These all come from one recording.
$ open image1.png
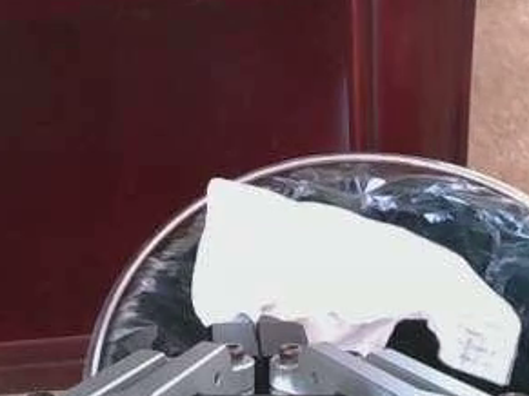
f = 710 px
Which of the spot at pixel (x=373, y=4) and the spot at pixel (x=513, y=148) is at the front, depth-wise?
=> Looks like the spot at pixel (x=373, y=4).
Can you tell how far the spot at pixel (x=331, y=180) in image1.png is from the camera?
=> Its depth is about 0.351m.
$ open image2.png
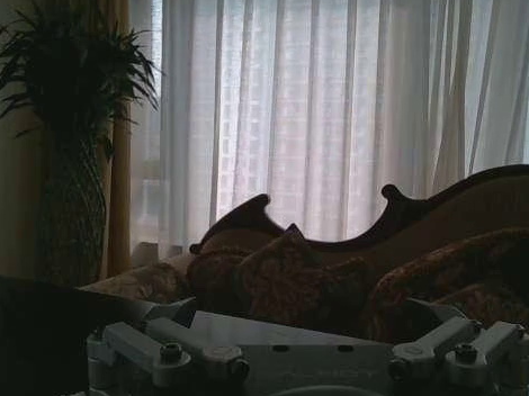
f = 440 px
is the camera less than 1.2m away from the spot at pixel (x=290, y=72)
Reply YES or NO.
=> NO.
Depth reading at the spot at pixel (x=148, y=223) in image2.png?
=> 2.854m from the camera.
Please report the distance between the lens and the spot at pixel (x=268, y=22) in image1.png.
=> Looks like 0.753m.
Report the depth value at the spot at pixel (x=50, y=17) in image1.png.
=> It's about 0.763m away.
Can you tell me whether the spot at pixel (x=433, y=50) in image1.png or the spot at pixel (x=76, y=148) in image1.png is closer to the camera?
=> It looks like the spot at pixel (x=433, y=50) in image1.png is nearer.
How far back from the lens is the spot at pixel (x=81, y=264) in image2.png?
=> Depth: 2.196m.
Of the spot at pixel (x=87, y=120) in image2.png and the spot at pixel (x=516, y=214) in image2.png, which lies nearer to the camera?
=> That would be the spot at pixel (x=516, y=214) in image2.png.
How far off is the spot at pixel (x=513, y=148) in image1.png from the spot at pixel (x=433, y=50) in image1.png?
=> Looks like 0.339m.
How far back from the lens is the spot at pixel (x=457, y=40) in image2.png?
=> Looks like 2.153m.
